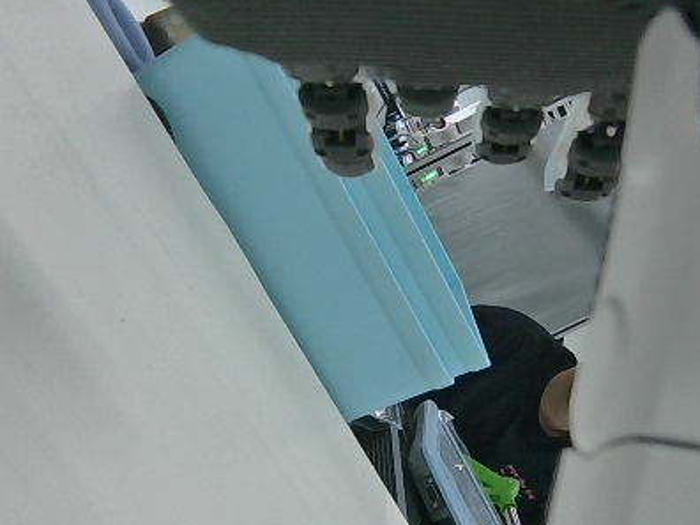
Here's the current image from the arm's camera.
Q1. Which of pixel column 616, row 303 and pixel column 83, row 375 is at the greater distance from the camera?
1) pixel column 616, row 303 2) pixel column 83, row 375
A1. 2

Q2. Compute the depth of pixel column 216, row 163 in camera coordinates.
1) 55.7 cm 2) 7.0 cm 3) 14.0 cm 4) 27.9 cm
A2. 1

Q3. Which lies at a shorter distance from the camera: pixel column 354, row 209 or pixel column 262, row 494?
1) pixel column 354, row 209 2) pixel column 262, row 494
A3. 2

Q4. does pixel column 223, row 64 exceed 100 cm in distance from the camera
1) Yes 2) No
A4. 2

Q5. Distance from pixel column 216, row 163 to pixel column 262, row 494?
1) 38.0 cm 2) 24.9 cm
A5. 2

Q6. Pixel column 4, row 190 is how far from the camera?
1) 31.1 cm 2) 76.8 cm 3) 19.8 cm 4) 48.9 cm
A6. 1

